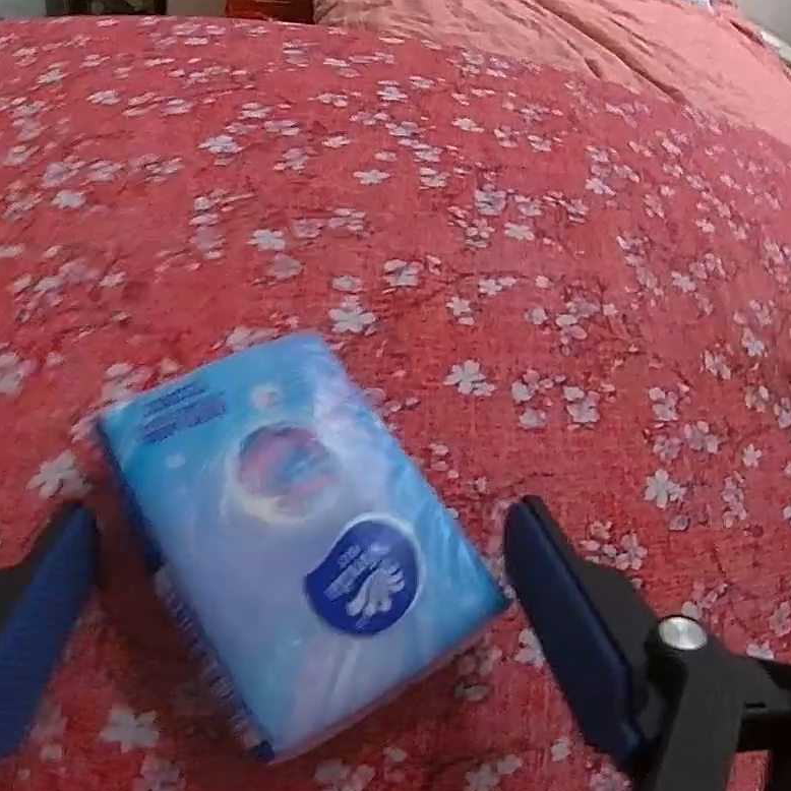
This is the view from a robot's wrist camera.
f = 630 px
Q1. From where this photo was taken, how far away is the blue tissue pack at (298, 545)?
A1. Around 4.0 in.

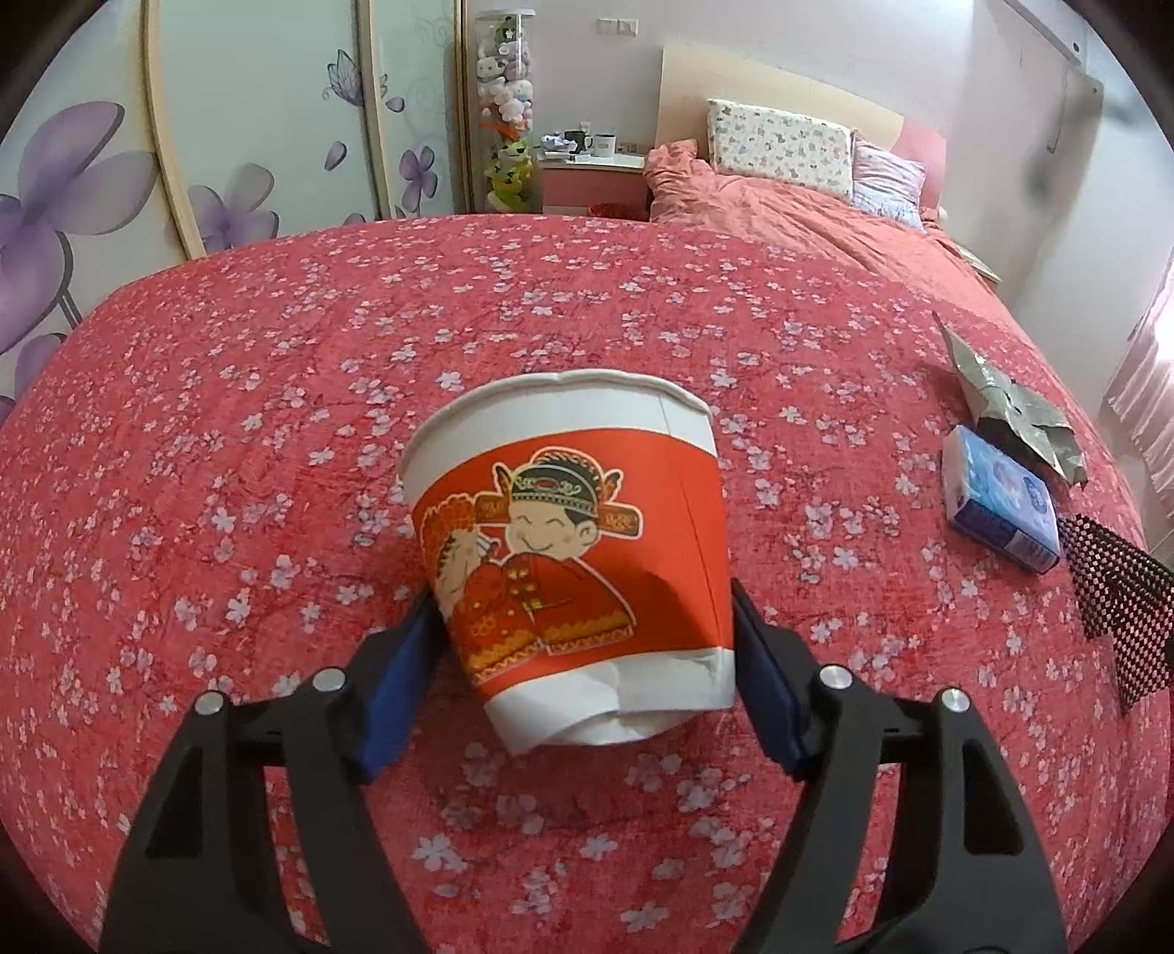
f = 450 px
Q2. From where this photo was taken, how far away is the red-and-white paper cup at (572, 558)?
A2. Around 3.4 in.

